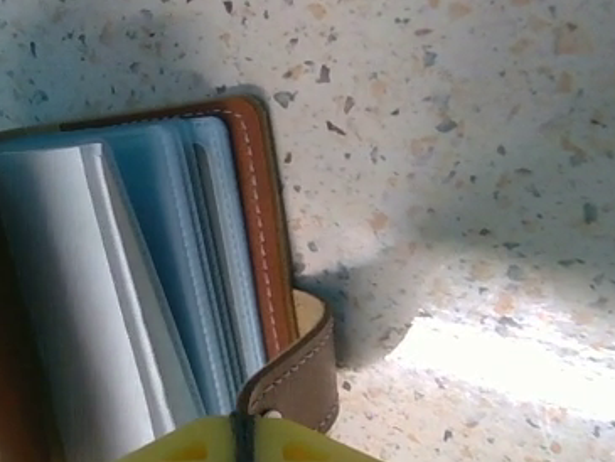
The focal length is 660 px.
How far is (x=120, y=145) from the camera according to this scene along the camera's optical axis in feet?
0.399

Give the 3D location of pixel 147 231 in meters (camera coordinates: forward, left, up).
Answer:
(0.125, 0.031, 0.000)

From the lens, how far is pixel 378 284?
0.131 meters

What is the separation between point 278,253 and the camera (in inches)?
5.31

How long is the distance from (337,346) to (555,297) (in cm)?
4.5

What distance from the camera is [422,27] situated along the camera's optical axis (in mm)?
111

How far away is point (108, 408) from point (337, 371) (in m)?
0.048

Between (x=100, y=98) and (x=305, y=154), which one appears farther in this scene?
(x=100, y=98)

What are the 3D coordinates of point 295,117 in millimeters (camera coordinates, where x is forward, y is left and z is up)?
(128, 2, 22)

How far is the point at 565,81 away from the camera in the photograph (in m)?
0.104

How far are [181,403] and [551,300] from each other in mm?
70

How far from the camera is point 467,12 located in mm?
107

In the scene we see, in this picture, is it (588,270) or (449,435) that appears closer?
(588,270)

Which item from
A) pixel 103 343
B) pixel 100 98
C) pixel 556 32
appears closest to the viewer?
pixel 556 32

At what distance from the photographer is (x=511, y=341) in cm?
12.1

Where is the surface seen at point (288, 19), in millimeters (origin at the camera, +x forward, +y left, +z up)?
(122, 4, 39)

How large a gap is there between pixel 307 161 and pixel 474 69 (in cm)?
3.6

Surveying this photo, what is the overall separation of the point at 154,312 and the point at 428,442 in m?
0.061

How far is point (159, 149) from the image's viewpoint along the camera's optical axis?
0.121m

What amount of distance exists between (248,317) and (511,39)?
0.235 ft

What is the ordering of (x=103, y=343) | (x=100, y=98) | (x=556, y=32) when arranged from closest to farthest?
(x=556, y=32) < (x=103, y=343) < (x=100, y=98)

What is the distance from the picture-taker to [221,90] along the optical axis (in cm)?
13.4
